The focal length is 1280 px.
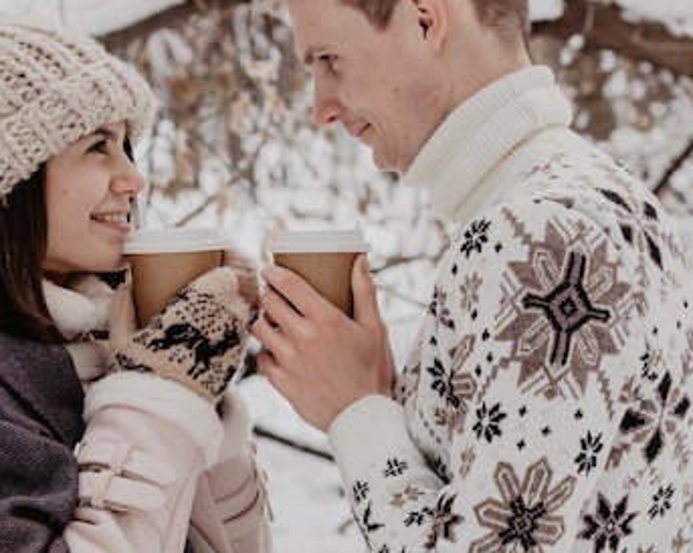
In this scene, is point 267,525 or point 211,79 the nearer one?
point 267,525

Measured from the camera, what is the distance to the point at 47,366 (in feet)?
5.16

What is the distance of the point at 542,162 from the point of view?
56.2 inches

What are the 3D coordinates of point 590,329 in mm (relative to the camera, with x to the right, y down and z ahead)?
(230, 51, 1234)

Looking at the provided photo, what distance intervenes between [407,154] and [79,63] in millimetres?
449

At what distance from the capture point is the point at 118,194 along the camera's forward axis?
171 cm

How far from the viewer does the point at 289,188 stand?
4136 millimetres

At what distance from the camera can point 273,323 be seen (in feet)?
5.03

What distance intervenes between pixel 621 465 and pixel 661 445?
2.5 inches

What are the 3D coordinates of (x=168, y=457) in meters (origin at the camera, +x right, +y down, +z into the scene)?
(-0.21, 0.21, 1.50)

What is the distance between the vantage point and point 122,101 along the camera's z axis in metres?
1.68

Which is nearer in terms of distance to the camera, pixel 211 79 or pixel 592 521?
pixel 592 521

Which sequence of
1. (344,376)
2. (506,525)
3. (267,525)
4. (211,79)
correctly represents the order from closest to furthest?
(506,525) → (344,376) → (267,525) → (211,79)

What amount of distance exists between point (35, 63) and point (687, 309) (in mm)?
849

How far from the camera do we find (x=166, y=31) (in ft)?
13.9

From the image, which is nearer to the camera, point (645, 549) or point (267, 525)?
point (645, 549)

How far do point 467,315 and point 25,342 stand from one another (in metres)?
0.59

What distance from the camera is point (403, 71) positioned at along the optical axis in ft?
4.93

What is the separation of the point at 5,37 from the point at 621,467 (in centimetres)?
93

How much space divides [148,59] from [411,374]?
8.90 feet

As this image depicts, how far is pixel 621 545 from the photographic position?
135cm

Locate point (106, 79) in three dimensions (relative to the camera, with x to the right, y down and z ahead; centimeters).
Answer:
(-31, -26, 166)

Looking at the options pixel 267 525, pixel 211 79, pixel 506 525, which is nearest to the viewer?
pixel 506 525
